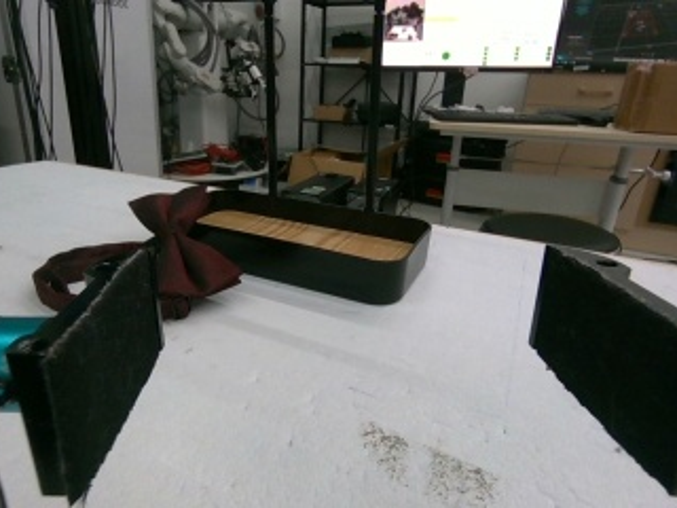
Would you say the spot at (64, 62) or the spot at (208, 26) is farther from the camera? That's the spot at (208, 26).
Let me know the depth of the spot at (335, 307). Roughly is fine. Roughly 1 ft.
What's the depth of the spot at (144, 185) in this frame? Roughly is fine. That's 2 ft.
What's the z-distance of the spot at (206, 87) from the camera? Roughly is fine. It's roughly 10 ft from the lens.
